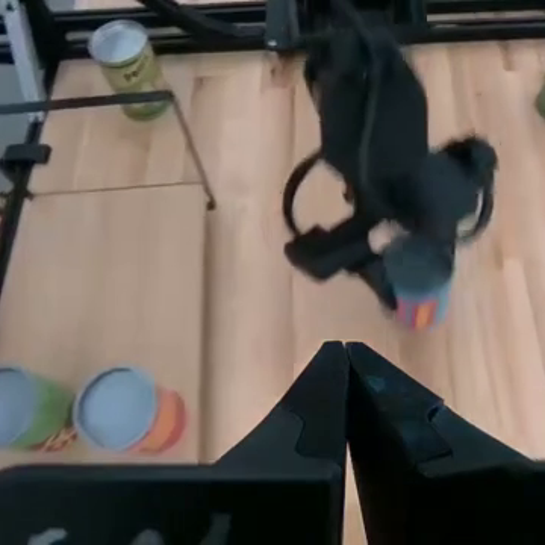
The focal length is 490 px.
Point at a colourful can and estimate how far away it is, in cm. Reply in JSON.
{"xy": [14, 403], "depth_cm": 38.5}
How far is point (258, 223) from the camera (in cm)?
57.9
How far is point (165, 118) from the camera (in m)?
0.649
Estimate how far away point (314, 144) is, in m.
0.621
